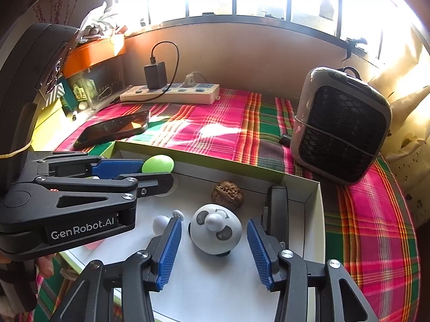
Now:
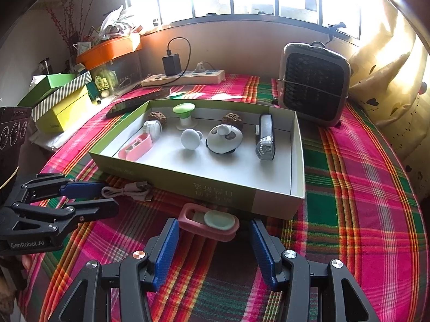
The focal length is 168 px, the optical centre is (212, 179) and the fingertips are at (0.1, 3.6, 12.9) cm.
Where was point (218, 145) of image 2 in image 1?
[205, 243]
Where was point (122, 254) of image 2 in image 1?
out of view
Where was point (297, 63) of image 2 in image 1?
[327, 102]
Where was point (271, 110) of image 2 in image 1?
[286, 179]
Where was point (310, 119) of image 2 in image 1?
[329, 177]
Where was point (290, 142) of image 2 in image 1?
[304, 222]
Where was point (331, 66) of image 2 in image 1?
[372, 113]
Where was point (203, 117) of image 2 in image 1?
[187, 174]
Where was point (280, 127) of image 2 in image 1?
[294, 198]
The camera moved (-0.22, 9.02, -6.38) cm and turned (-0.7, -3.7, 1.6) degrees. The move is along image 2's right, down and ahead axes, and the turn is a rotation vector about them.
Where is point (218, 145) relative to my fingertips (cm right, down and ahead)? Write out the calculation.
Match in image 1: (205, 243)
Lens distortion: small
With the camera's turn undone = (205, 243) rotated by (0.7, 3.7, -1.6) degrees = (218, 241)
Parallax in y = 241 − 145 = 96 px
Pixels from centre = 241 − 179 = 62 px
Depth = (focal length × move down − pixels from centre × move ahead) / parallax = (168 × 9.02 − 62 × (-6.38)) / 96 = (1515.36 − (-395.56)) / 96 = 1910.92 / 96 = 19.9 cm
Right of the camera = (x − centre x) × depth / focal length = (218 − 212) × 19.9 / 168 = 0.7 cm
Down from the camera = (y − centre y) × depth / focal length = (145 − 179) × 19.9 / 168 = -4.0 cm
From the fingertips = (right, down, depth) − fingertips = (0.7, -4.0, 19.9) − (0.1, 3.6, 12.9) = (0.6, -7.6, 7.0) cm
Is that point where the fingertips would close? no
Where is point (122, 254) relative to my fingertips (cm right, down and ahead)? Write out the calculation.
Match in image 1: out of view, so can't triangulate
Depth by eye ≈ 12.5 cm
Right of the camera ≈ -8.2 cm
Down from the camera ≈ 6.8 cm
From the fingertips = (right, down, depth) − fingertips = (-8.2, 6.8, 12.5) − (0.1, 3.6, 12.9) = (-8.3, 3.2, -0.4) cm
Is that point where the fingertips would close? no
